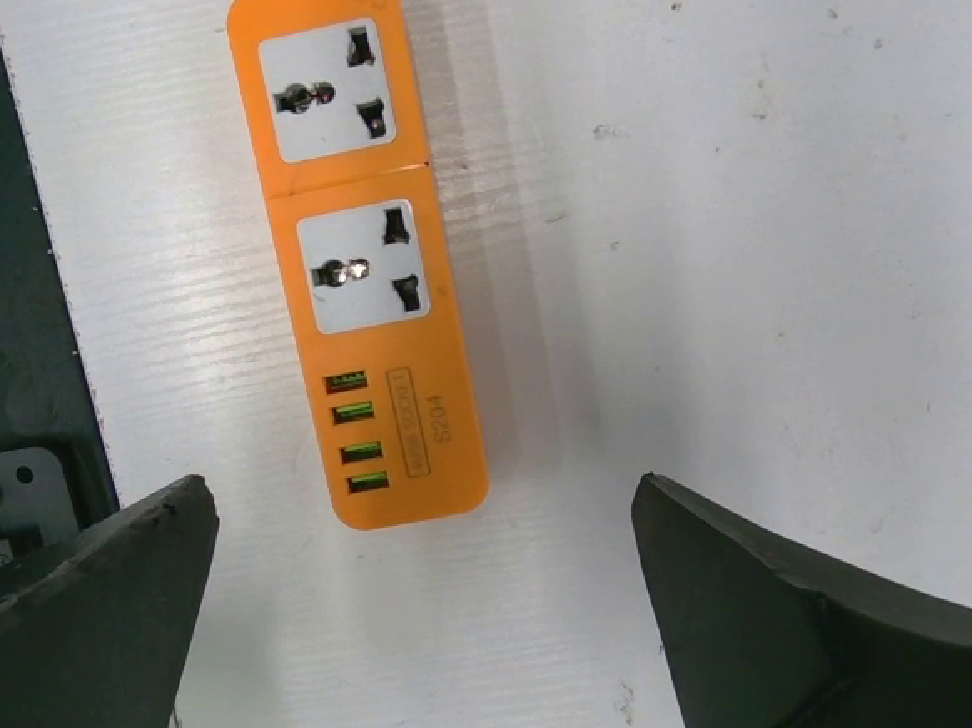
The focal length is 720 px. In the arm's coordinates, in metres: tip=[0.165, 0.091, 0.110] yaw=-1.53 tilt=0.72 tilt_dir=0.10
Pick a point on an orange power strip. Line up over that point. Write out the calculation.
Orange power strip: at (324, 70)
Where the gripper would land: (441, 431)
Offset right in the image ≈ -0.032 m
Offset up in the image ≈ 0.101 m
Image right, in the arm's axes = (cos(yaw), sin(yaw)) = (cos(-1.53), sin(-1.53)) = (0.041, -0.999)
Image up, in the arm's axes = (-sin(yaw), cos(yaw)) = (0.999, 0.041)
Move = offset right × image right + offset up × image up = -0.032 × (0.041, -0.999) + 0.101 × (0.999, 0.041) = (0.100, 0.036) m
New position = tip + move = (0.165, 0.091) + (0.100, 0.036) = (0.265, 0.127) m
Distance to move = √(0.100² + 0.036²) = 0.106 m
Lined up before the move (within 0.02 m)? 0.106 ≥ 0.02, so no
